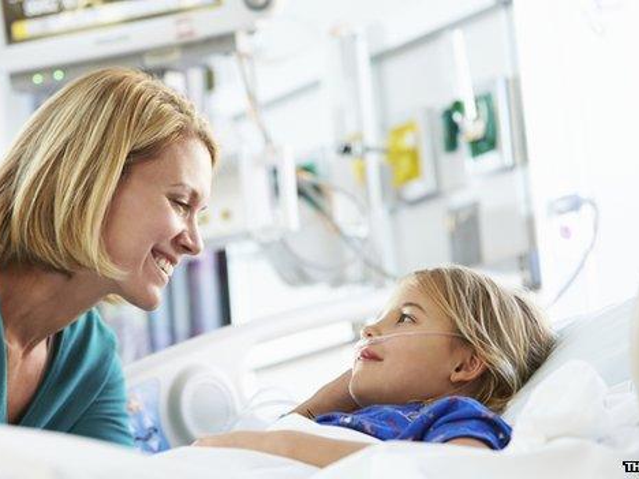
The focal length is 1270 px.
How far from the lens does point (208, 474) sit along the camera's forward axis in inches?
51.0

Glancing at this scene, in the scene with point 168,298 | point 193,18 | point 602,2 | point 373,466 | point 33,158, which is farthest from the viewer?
point 168,298

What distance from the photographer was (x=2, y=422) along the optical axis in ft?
6.95

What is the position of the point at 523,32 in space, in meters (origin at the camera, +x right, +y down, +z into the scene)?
(0.47, -0.48, 2.93)

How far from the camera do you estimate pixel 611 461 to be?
139cm

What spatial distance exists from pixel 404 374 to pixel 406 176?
2.11 metres

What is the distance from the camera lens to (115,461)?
46.8 inches

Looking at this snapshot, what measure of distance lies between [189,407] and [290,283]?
70.1 inches

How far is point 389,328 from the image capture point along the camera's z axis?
2.14m

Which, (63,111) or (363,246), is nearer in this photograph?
(63,111)

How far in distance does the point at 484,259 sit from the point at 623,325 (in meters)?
1.86

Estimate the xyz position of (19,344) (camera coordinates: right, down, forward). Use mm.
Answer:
(-544, 191, 2285)

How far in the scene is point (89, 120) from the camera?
86.2 inches

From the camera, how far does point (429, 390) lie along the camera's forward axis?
209 cm

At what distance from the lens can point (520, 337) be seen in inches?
84.2

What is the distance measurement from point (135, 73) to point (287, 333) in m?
0.76

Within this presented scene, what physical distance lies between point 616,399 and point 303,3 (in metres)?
2.92

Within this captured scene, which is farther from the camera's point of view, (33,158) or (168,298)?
(168,298)

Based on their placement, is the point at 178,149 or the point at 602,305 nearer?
the point at 178,149

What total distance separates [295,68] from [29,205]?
8.29 feet

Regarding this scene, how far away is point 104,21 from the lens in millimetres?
4057

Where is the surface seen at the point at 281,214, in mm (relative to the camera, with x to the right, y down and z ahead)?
(-116, -76, 3922)

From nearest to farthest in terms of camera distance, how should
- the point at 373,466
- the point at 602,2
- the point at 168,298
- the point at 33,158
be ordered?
1. the point at 373,466
2. the point at 33,158
3. the point at 602,2
4. the point at 168,298
